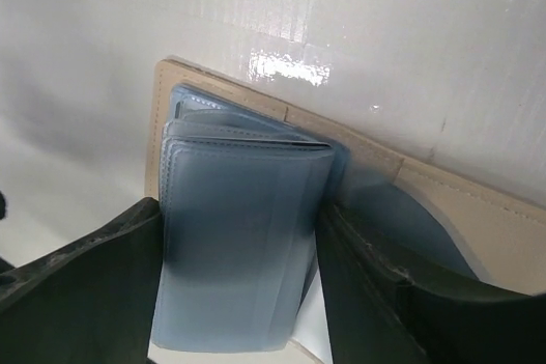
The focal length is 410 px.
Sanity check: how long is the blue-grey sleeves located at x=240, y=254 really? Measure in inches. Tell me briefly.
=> The span of the blue-grey sleeves located at x=240, y=254 along its longest direction is 3.8 in.
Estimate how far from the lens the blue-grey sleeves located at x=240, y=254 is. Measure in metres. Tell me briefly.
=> The blue-grey sleeves located at x=240, y=254 appears at a camera distance of 0.138 m.
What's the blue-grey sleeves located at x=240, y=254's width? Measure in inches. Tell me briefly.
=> The estimated width of the blue-grey sleeves located at x=240, y=254 is 2.1 in.
